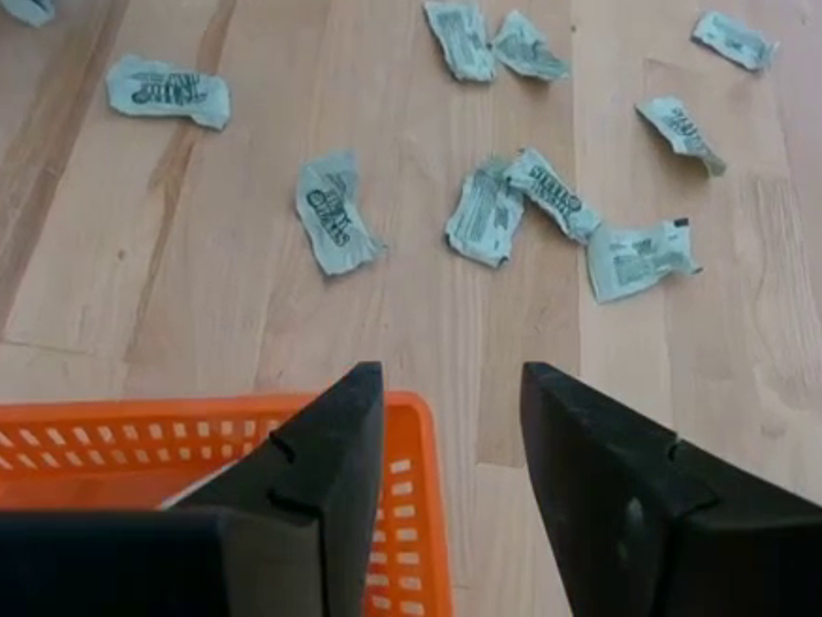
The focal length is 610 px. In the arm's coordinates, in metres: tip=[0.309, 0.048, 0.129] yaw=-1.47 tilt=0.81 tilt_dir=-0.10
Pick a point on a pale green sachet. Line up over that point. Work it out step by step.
Pale green sachet: at (636, 256)
Spot straight below the gripper: (342, 480)
Error right in the picture ≈ 0.140 m
Error up in the picture ≈ 0.108 m
Picture right, in the arm's axes = (cos(yaw), sin(yaw)) = (cos(-1.47), sin(-1.47)) = (0.101, -0.995)
Picture up, in the arm's axes = (-sin(yaw), cos(yaw)) = (0.995, 0.101)
Move = error right · picture right + error up · picture up = 0.140 · (0.101, -0.995) + 0.108 · (0.995, 0.101) = (0.122, -0.128) m
Goal = tip + move = (0.309, 0.048) + (0.122, -0.128) = (0.431, -0.080) m
Distance to move = √(0.122² + (-0.128)²) = 0.177 m
Lined up already (within 0.02 m)? 0.177 ≥ 0.02, so no
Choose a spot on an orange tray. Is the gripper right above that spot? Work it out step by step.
Orange tray: at (63, 456)
Spot straight below the gripper: (342, 480)
Error right in the picture ≈ -0.092 m
Error up in the picture ≈ 0.000 m
Picture right, in the arm's axes = (cos(yaw), sin(yaw)) = (cos(-1.47), sin(-1.47)) = (0.101, -0.995)
Picture up, in the arm's axes = (-sin(yaw), cos(yaw)) = (0.995, 0.101)
Move = error right · picture right + error up · picture up = -0.092 · (0.101, -0.995) + 0.000 · (0.995, 0.101) = (-0.009, 0.092) m
Goal = tip + move = (0.309, 0.048) + (-0.009, 0.092) = (0.300, 0.140) m
Distance to move = √((-0.009)² + 0.092²) = 0.092 m
Lined up (within 0.02 m)? 0.092 ≥ 0.02, so no
